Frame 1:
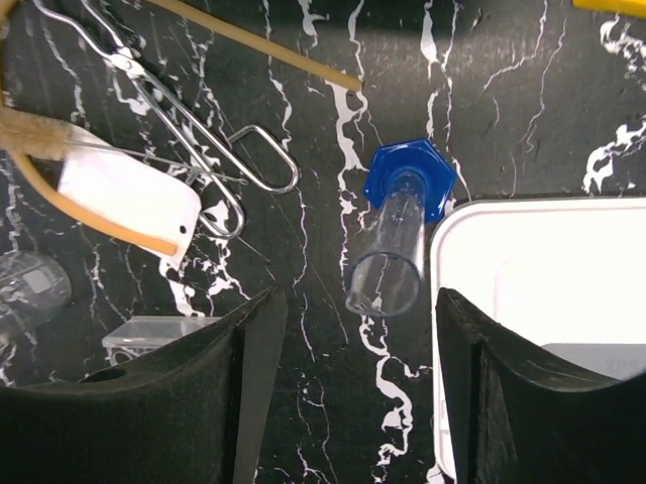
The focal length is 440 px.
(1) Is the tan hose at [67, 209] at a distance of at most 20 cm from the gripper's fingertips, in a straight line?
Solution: No
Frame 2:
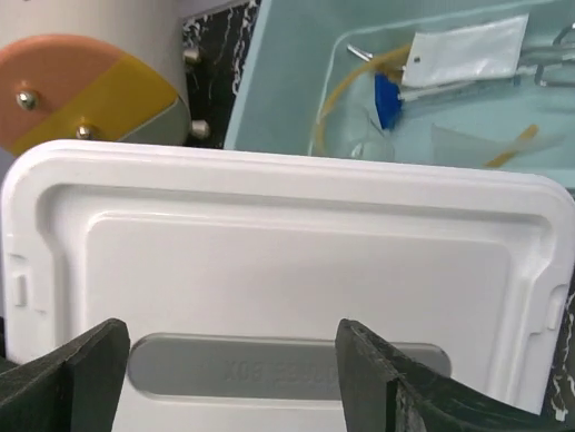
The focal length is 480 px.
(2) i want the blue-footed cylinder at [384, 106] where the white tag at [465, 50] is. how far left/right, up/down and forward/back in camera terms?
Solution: Right by 6.4 cm, then up by 4.0 cm, then back by 3.0 cm
